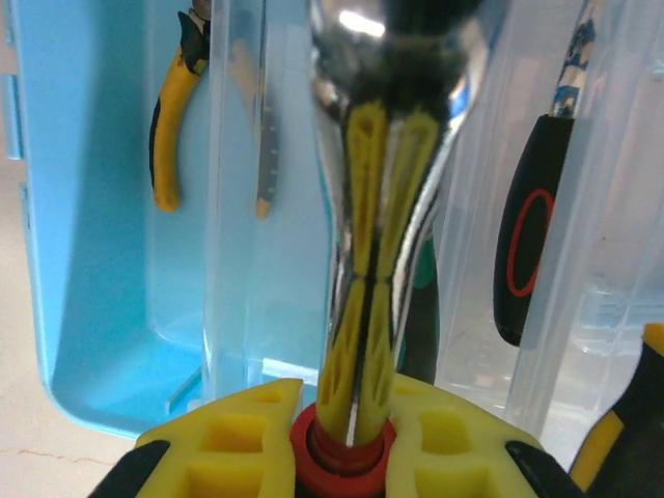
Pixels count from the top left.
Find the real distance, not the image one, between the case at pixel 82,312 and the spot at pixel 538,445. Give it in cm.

20.2

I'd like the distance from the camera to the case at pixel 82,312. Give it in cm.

19.5

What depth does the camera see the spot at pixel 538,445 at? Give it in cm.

6.3

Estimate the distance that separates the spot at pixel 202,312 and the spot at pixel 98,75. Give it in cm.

13.3

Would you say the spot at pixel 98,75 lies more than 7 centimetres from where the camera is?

yes

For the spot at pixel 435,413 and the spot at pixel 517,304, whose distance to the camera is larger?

spot at pixel 517,304

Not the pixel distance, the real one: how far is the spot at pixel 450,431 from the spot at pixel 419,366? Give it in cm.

5.5

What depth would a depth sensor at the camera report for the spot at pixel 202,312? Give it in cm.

23.9

